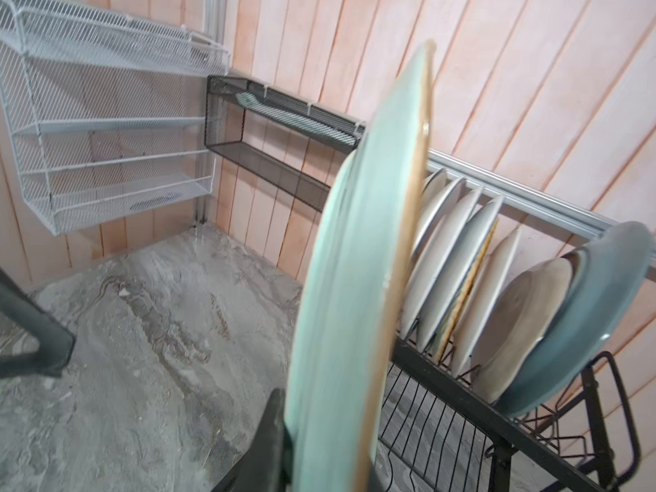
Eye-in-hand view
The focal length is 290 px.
The depth of the point at column 177, row 233 is 78.6cm.
Along the camera's viewing axis, the point at column 289, row 76 is 61.4cm out.
Measured in 3D, the distance from the point at column 570, row 203 to the point at column 217, row 317 is 62.3cm.
Measured from the camera, the point at column 217, row 317 is 58.2cm away.
